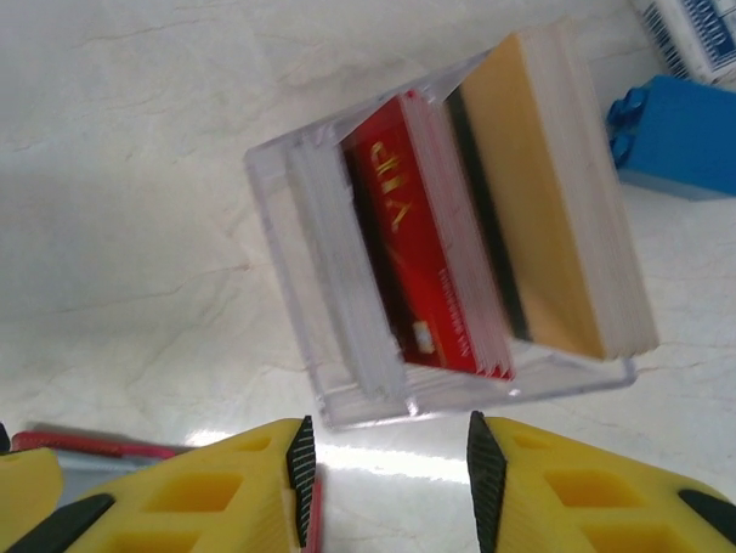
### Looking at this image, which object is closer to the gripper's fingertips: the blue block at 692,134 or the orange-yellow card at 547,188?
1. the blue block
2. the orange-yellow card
2

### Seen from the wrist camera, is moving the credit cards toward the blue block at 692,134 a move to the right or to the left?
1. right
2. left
1

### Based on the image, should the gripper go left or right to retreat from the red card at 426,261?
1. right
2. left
2

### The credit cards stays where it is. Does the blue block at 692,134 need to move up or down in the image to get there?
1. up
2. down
2

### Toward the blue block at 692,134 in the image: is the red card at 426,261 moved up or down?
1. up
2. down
1

